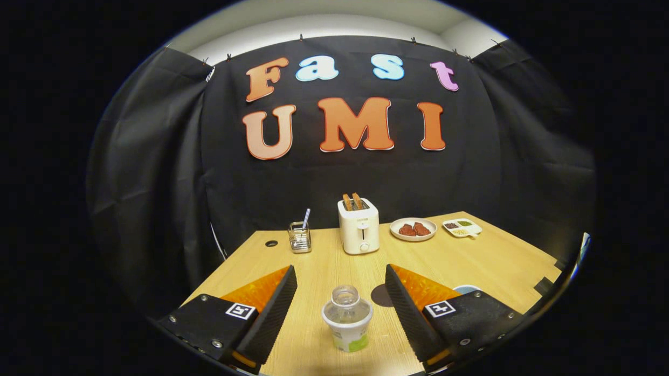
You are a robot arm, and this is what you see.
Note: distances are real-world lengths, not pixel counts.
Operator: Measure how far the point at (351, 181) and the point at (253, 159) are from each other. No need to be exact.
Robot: 470 mm
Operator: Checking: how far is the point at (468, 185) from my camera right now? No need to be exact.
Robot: 788 mm
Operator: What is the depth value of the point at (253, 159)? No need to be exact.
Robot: 759 mm
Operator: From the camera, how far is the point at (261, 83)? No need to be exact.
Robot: 702 mm
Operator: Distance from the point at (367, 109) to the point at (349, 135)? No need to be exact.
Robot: 169 mm
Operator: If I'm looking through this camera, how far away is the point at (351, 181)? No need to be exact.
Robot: 775 mm
